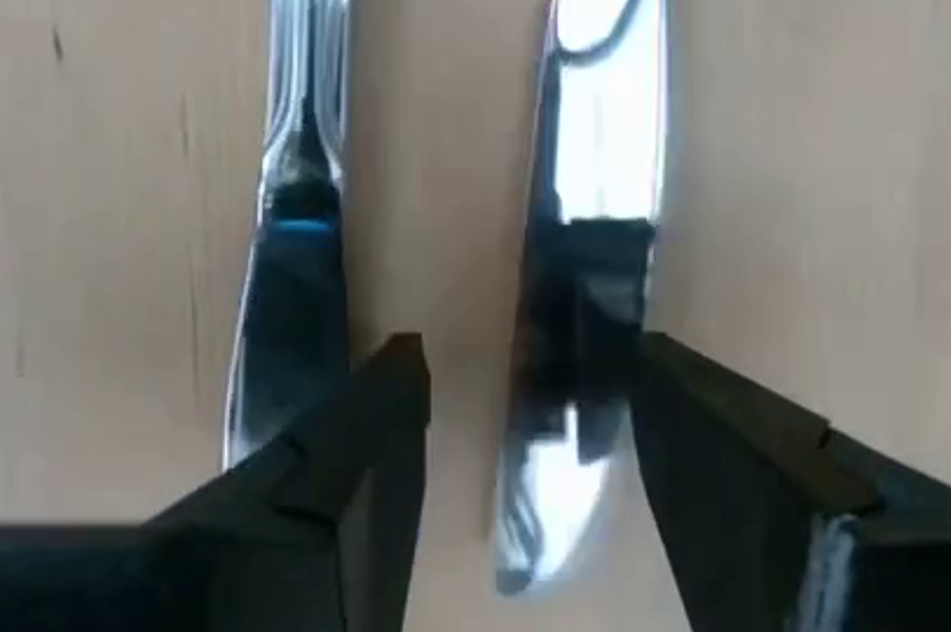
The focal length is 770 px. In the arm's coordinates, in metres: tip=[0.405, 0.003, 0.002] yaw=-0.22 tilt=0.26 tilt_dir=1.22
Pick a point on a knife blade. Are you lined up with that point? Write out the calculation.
Knife blade: pixel (589, 300)
Going straight down, the gripper lands at: (530, 379)
Error right in the picture: about 0.008 m
Error up in the picture: about 0.012 m
Picture right, in the arm's axes = (cos(yaw), sin(yaw)) = (cos(-0.22), sin(-0.22)) = (0.976, -0.218)
Picture up, in the arm's axes = (-sin(yaw), cos(yaw)) = (0.218, 0.976)
Move = error right * picture right + error up * picture up = 0.008 * (0.976, -0.218) + 0.012 * (0.218, 0.976) = (0.010, 0.010) m
New position = tip + move = (0.405, 0.003) + (0.010, 0.010) = (0.415, 0.013) m
Length of the move = sqrt(0.010^2 + 0.010^2) = 0.014 m
Lined up (within 0.02 m)? 0.014 < 0.02, so yes
